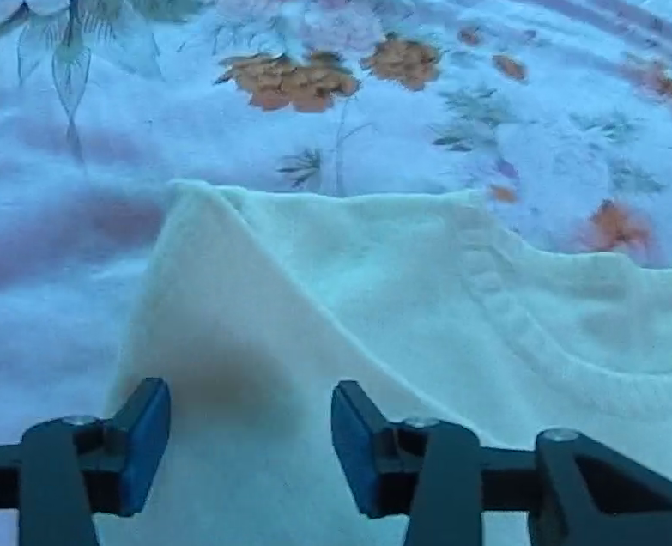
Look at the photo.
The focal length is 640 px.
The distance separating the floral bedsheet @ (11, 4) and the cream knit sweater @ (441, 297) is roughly 0.259 m.
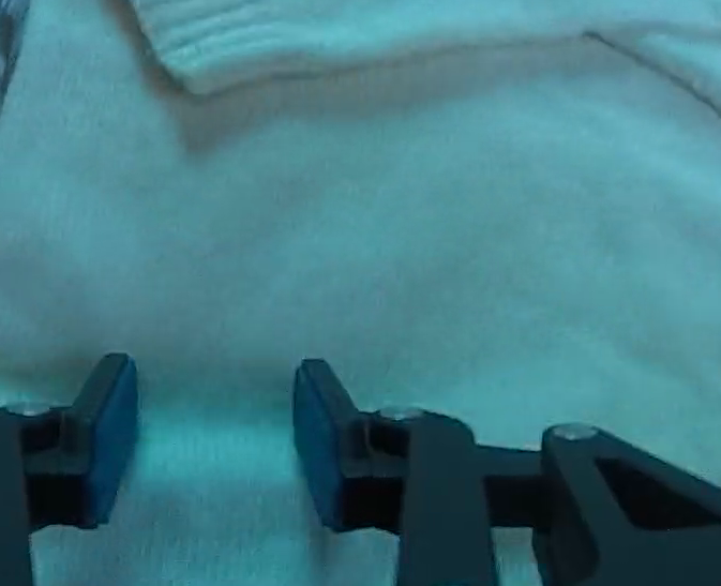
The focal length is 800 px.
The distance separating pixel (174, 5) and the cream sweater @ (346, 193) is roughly 0.067 m.
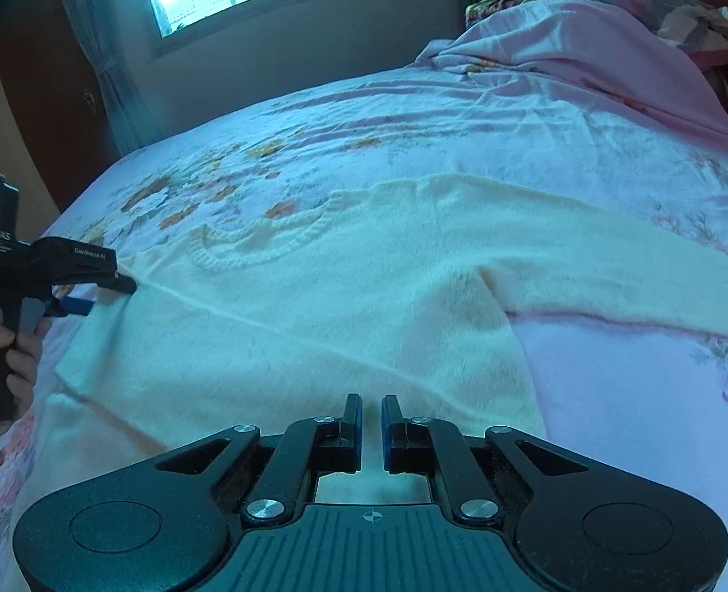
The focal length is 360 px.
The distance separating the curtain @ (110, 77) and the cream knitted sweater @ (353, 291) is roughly 2.100 m.
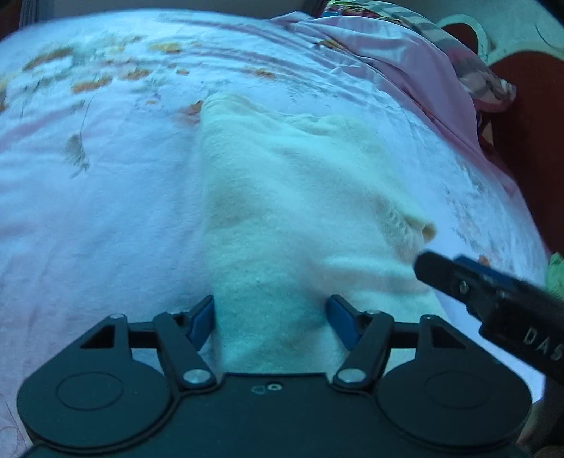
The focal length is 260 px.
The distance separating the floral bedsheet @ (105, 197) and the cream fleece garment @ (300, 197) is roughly 0.145 m.
